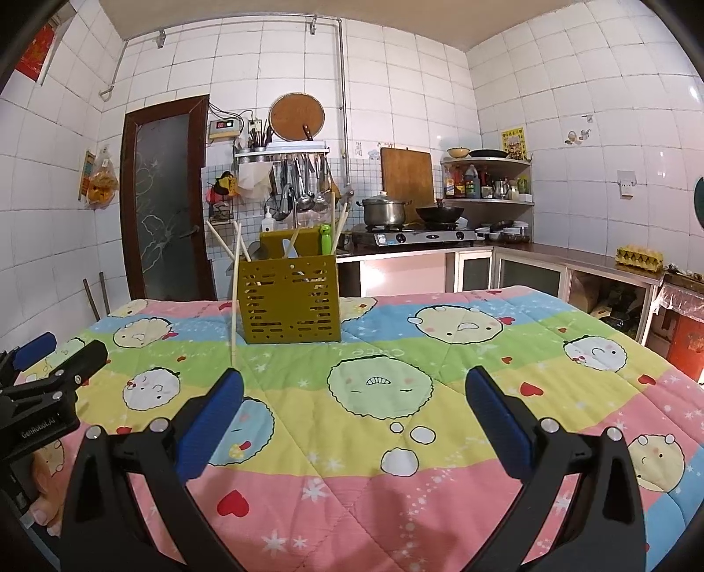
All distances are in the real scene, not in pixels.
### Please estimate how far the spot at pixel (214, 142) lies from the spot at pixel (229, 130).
approx. 0.13 m

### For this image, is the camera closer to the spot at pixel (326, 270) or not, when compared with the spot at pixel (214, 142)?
yes

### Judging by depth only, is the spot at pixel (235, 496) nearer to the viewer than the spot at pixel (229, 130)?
yes

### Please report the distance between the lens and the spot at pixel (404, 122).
approx. 1.77 m

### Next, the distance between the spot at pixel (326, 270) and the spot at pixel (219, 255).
approx. 1.46 m

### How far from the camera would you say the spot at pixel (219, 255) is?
approx. 1.57 m

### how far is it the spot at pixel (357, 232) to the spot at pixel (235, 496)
approx. 1.52 m

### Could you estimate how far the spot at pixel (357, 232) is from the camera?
approx. 1.57 m

